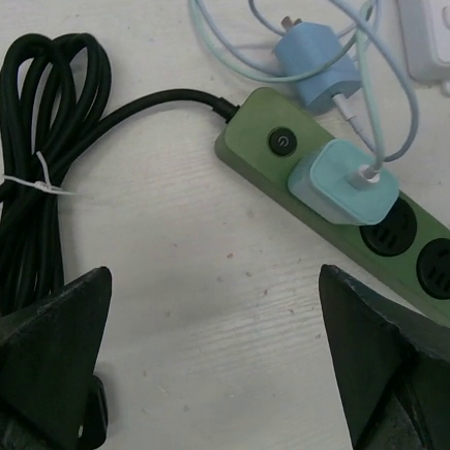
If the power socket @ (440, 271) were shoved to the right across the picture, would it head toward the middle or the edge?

the edge

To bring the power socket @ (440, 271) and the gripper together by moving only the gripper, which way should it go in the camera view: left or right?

right

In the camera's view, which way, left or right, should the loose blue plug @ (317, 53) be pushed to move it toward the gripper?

left

